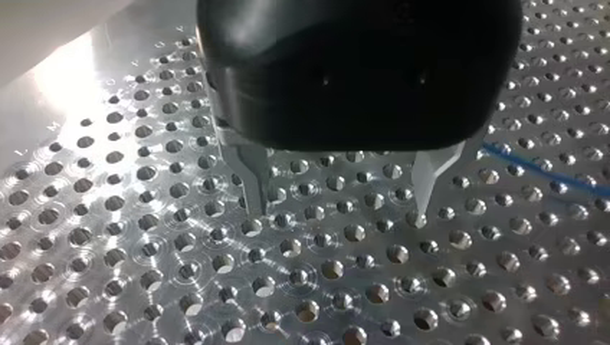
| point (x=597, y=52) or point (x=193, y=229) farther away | point (x=597, y=52) |
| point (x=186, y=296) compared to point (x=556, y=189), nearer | point (x=186, y=296) |
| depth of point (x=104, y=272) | 0.179 meters |
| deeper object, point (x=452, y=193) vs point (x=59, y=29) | point (x=59, y=29) |
